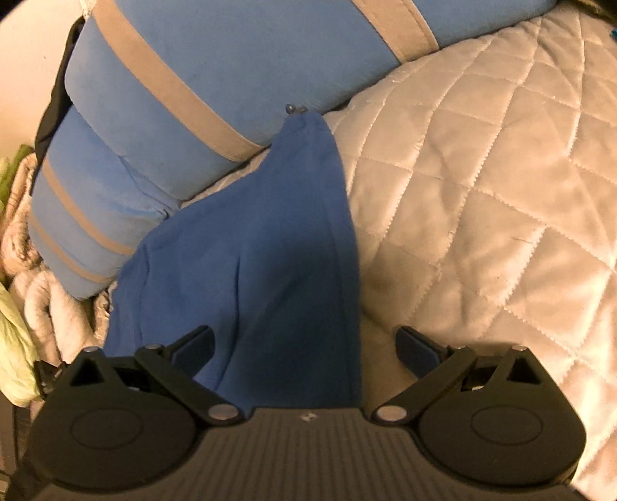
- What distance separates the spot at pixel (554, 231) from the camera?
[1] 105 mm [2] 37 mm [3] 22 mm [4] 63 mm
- [1]
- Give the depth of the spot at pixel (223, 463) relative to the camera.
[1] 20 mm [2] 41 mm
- [2]
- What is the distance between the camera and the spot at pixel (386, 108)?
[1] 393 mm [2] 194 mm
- [2]
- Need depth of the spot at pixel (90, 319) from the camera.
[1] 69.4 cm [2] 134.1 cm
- [1]
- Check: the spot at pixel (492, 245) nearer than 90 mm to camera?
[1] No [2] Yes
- [1]
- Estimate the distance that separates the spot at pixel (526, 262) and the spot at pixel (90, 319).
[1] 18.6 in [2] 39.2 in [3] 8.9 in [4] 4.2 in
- [2]
